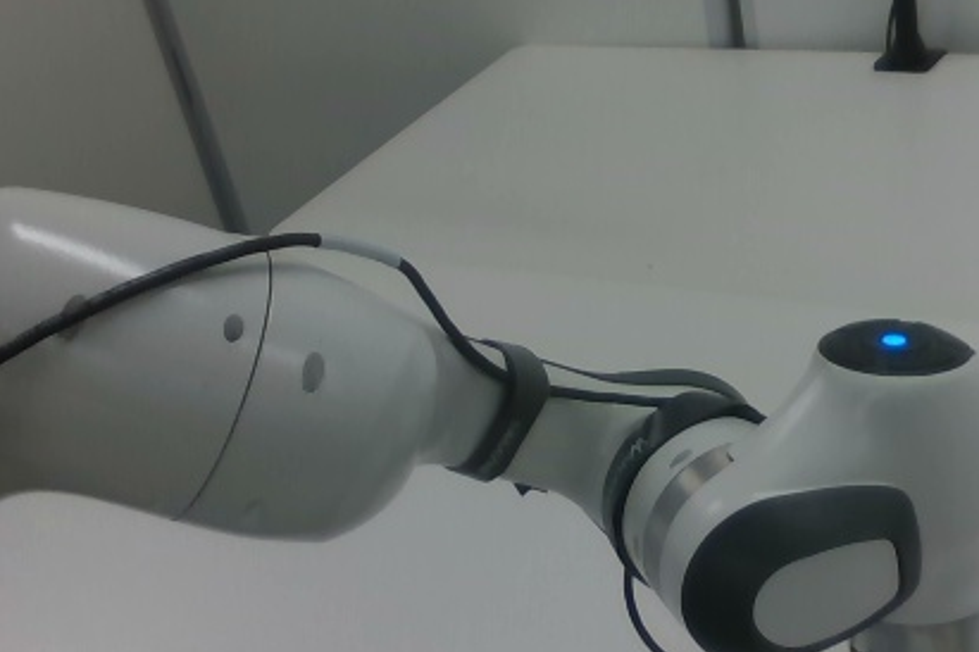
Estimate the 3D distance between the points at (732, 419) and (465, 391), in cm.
12.9
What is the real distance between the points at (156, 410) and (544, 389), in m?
0.226
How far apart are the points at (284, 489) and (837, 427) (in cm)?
24.5
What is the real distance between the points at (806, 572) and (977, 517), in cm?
9.3
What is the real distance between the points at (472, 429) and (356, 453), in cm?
14.6
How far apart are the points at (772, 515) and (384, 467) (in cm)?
17.5
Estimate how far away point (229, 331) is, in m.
0.504
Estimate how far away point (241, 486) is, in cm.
51.3
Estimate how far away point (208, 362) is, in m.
0.499
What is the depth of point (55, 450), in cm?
49.5
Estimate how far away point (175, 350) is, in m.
0.494
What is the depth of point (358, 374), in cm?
52.4
